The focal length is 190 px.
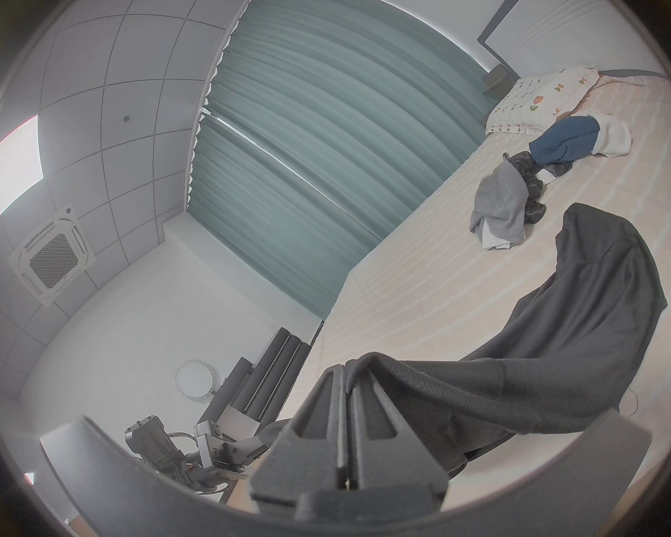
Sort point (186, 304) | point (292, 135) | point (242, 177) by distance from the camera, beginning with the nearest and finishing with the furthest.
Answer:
point (292, 135)
point (242, 177)
point (186, 304)

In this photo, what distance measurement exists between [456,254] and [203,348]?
281.7 cm

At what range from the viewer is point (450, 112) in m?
1.009

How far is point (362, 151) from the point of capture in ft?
4.619

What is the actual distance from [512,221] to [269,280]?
2.844 metres

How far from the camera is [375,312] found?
77.0cm

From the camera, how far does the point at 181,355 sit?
187.2cm

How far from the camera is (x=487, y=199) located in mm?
380

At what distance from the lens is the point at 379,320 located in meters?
0.697

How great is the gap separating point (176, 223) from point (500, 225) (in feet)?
11.622

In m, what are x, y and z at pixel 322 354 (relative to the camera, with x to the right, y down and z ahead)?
(-0.067, 0.447, 0.939)

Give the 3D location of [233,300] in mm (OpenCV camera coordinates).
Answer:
(-1472, 460, 2536)

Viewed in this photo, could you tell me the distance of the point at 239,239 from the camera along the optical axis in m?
2.507

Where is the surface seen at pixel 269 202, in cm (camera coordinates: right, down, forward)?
(-74.2, -72.9, 199.6)

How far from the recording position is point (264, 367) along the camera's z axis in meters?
2.097

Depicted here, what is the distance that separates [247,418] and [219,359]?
81.5 centimetres

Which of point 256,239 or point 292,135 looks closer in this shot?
point 292,135

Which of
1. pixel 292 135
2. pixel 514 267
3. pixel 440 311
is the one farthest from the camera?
pixel 292 135

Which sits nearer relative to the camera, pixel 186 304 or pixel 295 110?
pixel 295 110

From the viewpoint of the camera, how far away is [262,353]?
2.429m

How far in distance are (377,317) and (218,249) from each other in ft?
8.944

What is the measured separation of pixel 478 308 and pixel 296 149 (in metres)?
1.830

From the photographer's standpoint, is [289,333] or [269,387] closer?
[269,387]
